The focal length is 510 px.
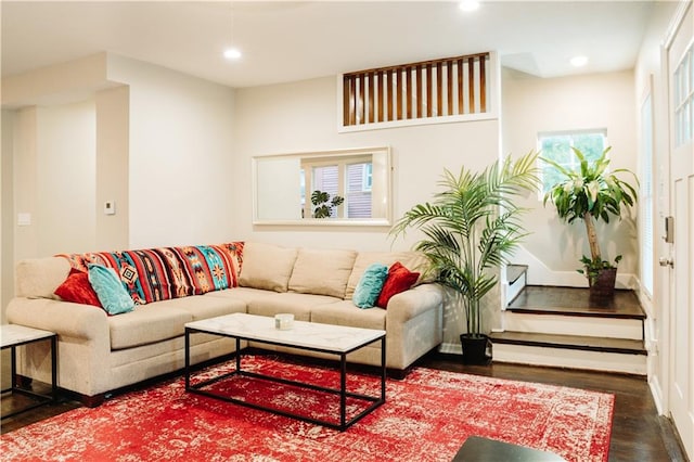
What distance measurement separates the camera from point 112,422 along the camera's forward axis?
2902mm

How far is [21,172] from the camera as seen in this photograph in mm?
5535

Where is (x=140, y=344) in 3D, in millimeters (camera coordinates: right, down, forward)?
(-1380, 757, 3402)

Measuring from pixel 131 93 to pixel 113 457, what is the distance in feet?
10.3

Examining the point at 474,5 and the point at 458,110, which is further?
the point at 458,110

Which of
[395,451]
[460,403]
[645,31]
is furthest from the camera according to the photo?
[645,31]

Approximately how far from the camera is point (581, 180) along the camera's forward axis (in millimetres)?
5238

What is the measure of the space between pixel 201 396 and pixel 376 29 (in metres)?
2.91

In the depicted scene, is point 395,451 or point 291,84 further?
point 291,84

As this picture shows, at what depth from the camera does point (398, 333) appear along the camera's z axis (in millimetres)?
3672

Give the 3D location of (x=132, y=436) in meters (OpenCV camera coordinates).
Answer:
(-1.14, 1.10, 2.72)

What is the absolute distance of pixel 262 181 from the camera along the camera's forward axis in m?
5.54

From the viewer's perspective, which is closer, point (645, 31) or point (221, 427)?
point (221, 427)

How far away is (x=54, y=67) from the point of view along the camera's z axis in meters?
4.70

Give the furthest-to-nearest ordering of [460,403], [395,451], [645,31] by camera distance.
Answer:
[645,31] → [460,403] → [395,451]

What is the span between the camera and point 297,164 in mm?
5309

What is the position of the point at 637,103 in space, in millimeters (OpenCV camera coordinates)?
(2870, -1261, 5039)

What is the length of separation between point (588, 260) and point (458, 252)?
1804mm

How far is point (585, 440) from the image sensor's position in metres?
2.66

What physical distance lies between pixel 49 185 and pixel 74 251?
2.47 ft

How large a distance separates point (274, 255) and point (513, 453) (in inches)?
142

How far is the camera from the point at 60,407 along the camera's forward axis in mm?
3135

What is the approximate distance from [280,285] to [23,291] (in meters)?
2.04
